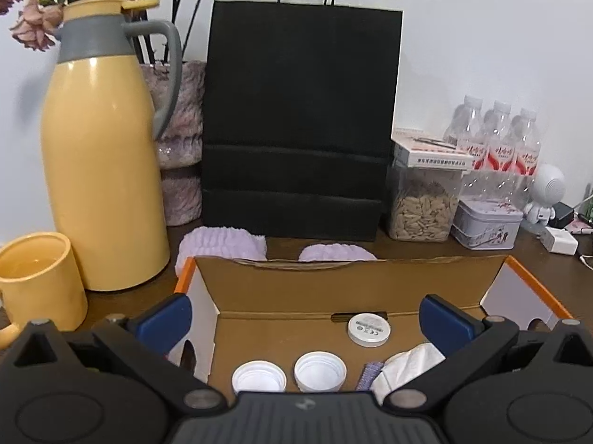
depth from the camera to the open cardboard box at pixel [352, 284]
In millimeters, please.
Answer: 323 millimeters
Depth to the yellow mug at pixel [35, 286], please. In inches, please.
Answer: 9.1 inches
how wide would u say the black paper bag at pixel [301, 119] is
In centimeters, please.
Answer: 24.8 centimeters
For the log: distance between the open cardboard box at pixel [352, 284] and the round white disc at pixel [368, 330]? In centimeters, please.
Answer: 4.6 centimeters
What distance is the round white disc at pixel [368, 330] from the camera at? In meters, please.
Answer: 0.310 meters
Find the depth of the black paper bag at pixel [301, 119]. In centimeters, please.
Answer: 44.0 centimeters
